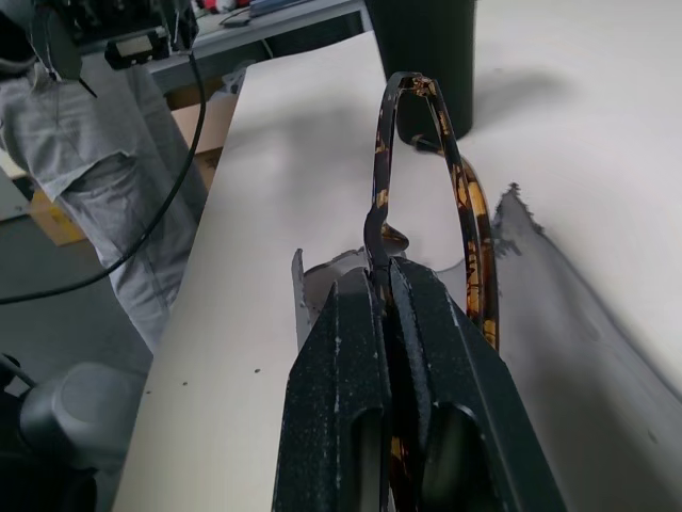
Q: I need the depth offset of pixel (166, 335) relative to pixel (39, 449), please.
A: -92 millimeters.
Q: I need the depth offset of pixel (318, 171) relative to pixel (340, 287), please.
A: 254 millimeters.
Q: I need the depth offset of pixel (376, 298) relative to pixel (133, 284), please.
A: -823 millimeters.
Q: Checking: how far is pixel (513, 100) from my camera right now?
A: 340 millimeters.
